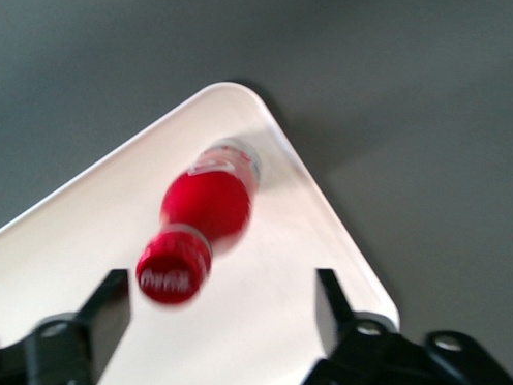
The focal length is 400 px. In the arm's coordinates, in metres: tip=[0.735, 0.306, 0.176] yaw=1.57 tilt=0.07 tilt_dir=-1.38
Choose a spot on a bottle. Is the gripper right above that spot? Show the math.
Bottle: pixel (205, 215)
Going straight down, the gripper lands at: (230, 237)
Gap right in the image: about -0.012 m
Gap up in the image: about 0.014 m
Image right, in the arm's axes = (cos(yaw), sin(yaw)) = (cos(1.57), sin(1.57)) = (0.001, 1.000)
Image up, in the arm's axes = (-sin(yaw), cos(yaw)) = (-1.000, 0.001)
Move = gap right * image right + gap up * image up = -0.012 * (0.001, 1.000) + 0.014 * (-1.000, 0.001) = (-0.014, -0.012) m
Goal = tip + move = (0.735, 0.306) + (-0.014, -0.012) = (0.721, 0.294) m
Distance to move = sqrt((-0.014)^2 + (-0.012)^2) = 0.018 m
Lined up (within 0.02 m)? 0.018 < 0.02, so yes
